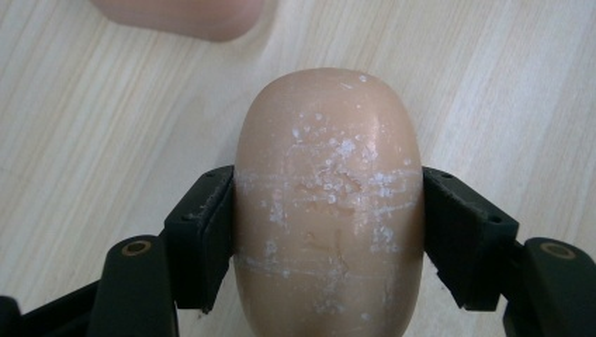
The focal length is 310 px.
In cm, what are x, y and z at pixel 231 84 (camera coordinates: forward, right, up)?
(14.4, -3.2, 4.0)

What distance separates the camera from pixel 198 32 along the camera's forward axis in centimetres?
14.1

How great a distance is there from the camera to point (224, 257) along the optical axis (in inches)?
3.20

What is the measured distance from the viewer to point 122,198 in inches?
5.62

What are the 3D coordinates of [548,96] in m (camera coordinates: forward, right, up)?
(0.134, 0.111, 0.032)

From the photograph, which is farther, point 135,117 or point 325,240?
point 135,117

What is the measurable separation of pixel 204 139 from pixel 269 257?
8.3 centimetres

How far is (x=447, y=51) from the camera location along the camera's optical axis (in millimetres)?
138

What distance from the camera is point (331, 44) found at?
0.466 feet

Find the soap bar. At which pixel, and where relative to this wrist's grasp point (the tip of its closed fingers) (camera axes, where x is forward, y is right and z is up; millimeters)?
[328,211], offset (-40, -2, -3)

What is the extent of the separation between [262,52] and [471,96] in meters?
0.10

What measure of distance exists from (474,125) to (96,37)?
0.18 m

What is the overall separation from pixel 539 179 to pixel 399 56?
8.1 cm

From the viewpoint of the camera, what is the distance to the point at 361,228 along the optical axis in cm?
7.4

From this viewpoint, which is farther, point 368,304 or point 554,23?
point 554,23

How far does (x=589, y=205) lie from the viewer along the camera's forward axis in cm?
12.9

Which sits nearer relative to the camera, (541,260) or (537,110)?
(541,260)

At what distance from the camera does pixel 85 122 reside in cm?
14.7
